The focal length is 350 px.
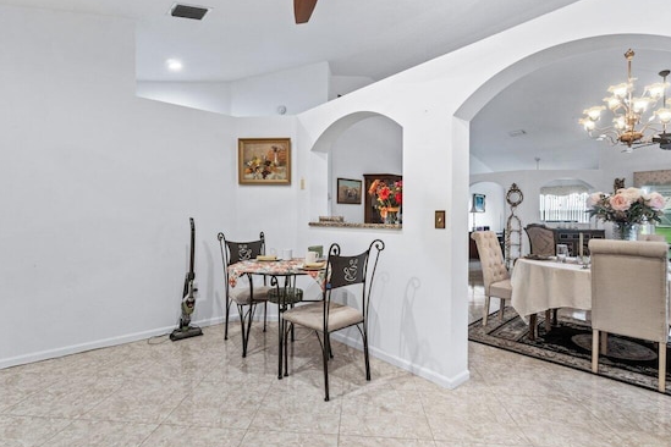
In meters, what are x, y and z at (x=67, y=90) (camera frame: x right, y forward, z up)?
(-2.21, 2.88, 1.10)

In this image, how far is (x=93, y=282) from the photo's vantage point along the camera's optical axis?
3039 mm

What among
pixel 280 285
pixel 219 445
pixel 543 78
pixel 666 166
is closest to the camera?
pixel 219 445

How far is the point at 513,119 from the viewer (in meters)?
6.57

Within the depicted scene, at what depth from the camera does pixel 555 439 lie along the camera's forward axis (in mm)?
1830

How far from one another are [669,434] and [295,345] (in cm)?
247

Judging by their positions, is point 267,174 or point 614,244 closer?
point 614,244

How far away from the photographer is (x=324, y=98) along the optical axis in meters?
4.47

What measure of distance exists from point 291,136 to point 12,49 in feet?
7.63

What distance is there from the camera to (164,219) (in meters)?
3.38

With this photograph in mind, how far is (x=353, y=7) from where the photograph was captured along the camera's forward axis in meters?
3.11

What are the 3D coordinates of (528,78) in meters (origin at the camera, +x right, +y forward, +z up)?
(2.91, 5.22, 2.19)

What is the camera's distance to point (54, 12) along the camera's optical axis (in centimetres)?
282

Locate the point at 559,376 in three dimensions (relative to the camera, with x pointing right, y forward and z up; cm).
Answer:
(160, 252, -109)

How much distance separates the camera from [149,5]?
2902 millimetres

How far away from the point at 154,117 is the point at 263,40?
1.39 m

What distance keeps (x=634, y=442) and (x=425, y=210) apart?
64.8 inches

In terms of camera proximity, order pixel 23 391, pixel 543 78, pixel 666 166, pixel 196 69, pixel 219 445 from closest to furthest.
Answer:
pixel 219 445, pixel 23 391, pixel 196 69, pixel 543 78, pixel 666 166

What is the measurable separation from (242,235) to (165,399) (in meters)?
1.90

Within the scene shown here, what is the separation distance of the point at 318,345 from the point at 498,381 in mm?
1448

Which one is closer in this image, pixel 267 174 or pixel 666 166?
pixel 267 174

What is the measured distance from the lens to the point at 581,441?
1812 millimetres
